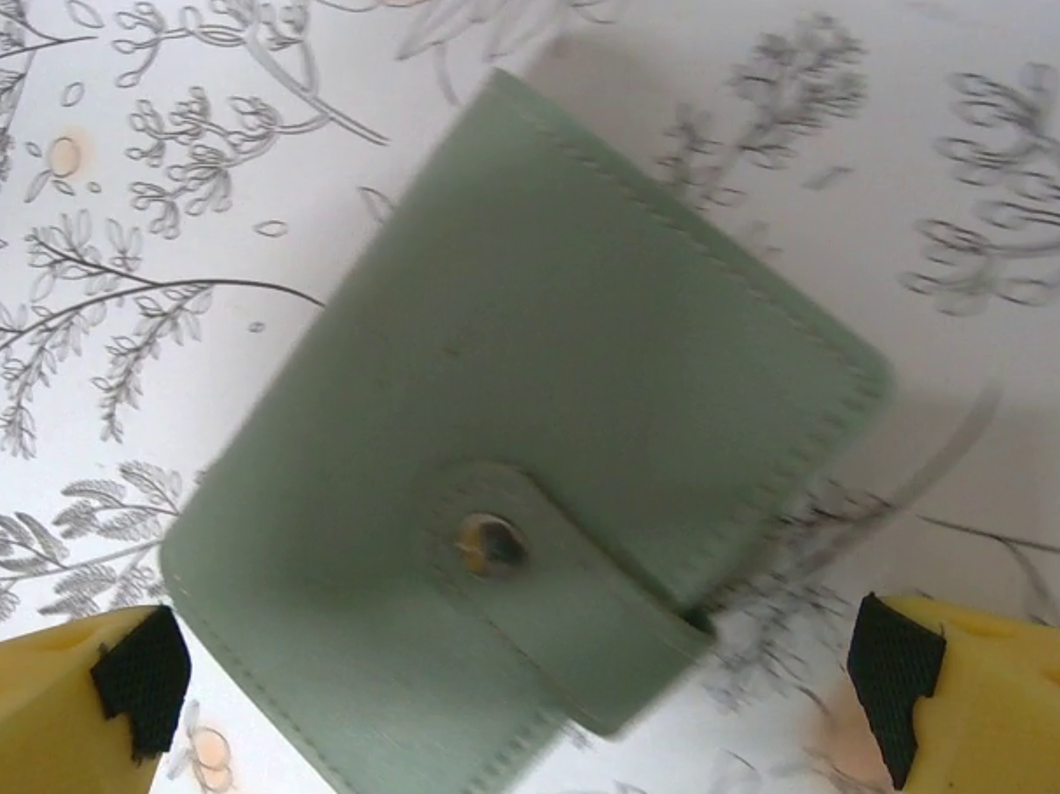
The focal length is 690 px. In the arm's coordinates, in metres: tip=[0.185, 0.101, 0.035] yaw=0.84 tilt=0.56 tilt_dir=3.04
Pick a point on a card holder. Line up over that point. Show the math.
Card holder: at (525, 515)
Spot straight below the gripper: (531, 622)
Error right in the picture ≈ 0.000 m
Error up in the picture ≈ 0.016 m
Picture right, in the arm's axes = (cos(yaw), sin(yaw)) = (cos(0.84), sin(0.84)) = (0.667, 0.745)
Picture up, in the arm's axes = (-sin(yaw), cos(yaw)) = (-0.745, 0.667)
Move = error right · picture right + error up · picture up = 0.000 · (0.667, 0.745) + 0.016 · (-0.745, 0.667) = (-0.012, 0.011) m
New position = tip + move = (0.185, 0.101) + (-0.012, 0.011) = (0.173, 0.112) m
Length of the move = √((-0.012)² + 0.011²) = 0.016 m
Lined up to begin with (within 0.02 m)? 0.016 < 0.02, so yes
